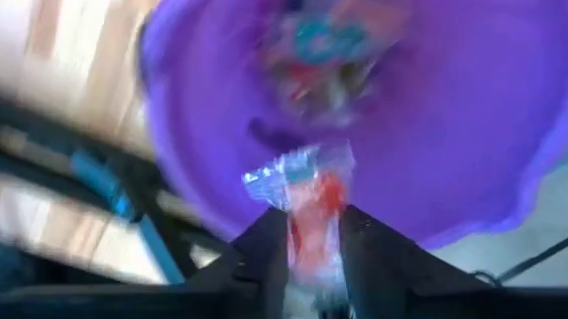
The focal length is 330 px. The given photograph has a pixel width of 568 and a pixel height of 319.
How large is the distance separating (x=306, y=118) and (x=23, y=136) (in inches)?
9.26

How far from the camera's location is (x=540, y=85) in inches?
5.08

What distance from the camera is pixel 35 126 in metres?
0.26

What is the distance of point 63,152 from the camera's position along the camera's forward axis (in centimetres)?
27.5

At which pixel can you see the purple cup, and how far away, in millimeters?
(483, 168), 159 millimeters

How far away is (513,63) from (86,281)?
0.47m

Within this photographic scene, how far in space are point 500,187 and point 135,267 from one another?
0.40 meters

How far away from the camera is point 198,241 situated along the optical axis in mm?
335

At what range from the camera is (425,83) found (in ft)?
0.66

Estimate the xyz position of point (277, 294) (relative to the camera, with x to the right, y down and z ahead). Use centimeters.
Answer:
(-0.1, 3.2, 7.7)

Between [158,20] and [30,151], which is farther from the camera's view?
[30,151]

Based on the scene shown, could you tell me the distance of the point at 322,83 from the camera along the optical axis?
0.728 ft

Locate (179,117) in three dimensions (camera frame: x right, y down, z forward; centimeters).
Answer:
(-4.2, -1.7, 13.2)

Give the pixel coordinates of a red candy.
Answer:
(306, 203)

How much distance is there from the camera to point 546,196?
1407mm

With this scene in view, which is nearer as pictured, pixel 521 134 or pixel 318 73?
pixel 521 134

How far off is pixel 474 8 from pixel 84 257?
44.7 centimetres

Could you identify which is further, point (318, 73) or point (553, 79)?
point (318, 73)

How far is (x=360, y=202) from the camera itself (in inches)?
8.06
